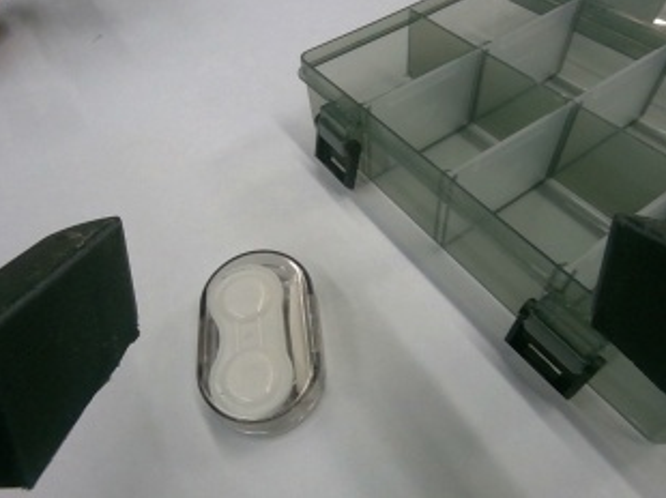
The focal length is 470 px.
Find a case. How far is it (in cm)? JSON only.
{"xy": [258, 340], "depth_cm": 15.4}
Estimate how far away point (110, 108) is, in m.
0.267
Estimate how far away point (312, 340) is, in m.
0.155
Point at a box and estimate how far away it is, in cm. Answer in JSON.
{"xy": [563, 153], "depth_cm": 19.1}
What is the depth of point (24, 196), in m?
0.230
